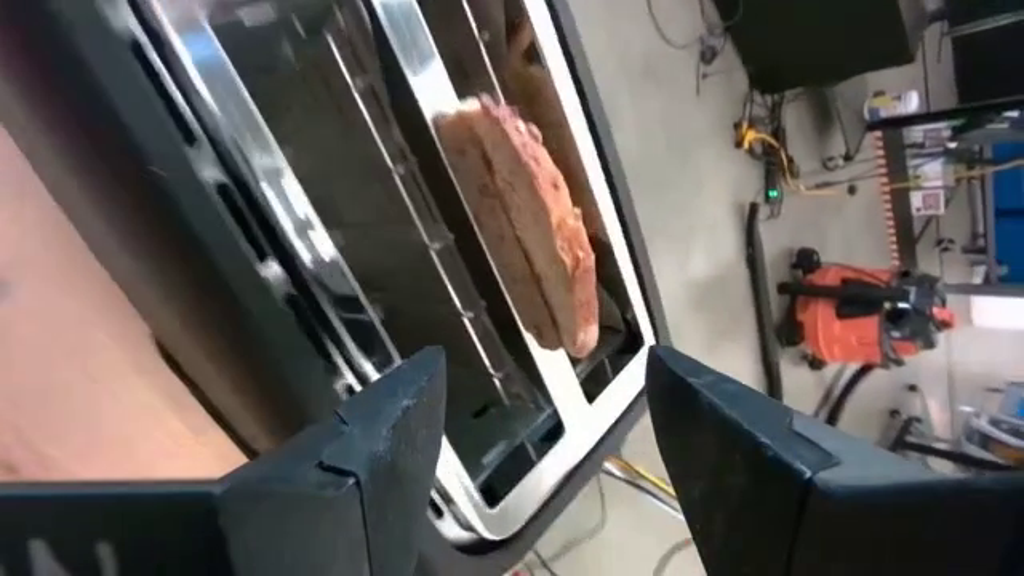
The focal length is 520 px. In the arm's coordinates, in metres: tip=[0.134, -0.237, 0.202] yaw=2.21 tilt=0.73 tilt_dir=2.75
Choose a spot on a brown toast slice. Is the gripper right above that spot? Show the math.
Brown toast slice: at (520, 224)
Going straight down, the gripper lands at: (449, 355)
Offset right in the picture ≈ 0.015 m
Offset up in the picture ≈ 0.035 m
Picture right, in the arm's axes = (cos(yaw), sin(yaw)) = (cos(2.21), sin(2.21)) = (-0.597, 0.803)
Picture up, in the arm's axes = (-sin(yaw), cos(yaw)) = (-0.803, -0.597)
Move = offset right * picture right + offset up * picture up = 0.015 * (-0.597, 0.803) + 0.035 * (-0.803, -0.597) = (-0.037, -0.009) m
New position = tip + move = (0.134, -0.237) + (-0.037, -0.009) = (0.097, -0.246) m
Length of the move = sqrt((-0.037)^2 + (-0.009)^2) = 0.038 m
Lined up (within 0.02 m)? 0.038 >= 0.02, so no
